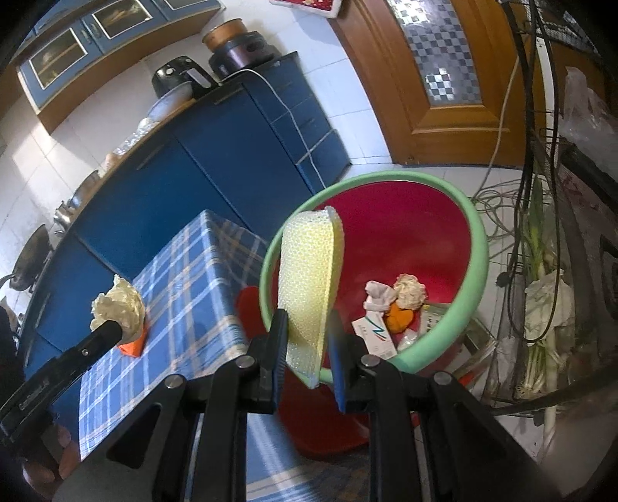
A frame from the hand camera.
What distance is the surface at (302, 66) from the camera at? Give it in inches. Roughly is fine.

about 37 in

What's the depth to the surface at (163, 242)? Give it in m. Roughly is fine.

about 0.70 m

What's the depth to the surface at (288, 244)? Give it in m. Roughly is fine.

about 0.11 m

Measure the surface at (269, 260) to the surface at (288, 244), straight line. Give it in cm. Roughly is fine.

about 19 cm

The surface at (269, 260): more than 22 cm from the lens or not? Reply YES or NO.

YES

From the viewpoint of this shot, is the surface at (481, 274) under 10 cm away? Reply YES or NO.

NO

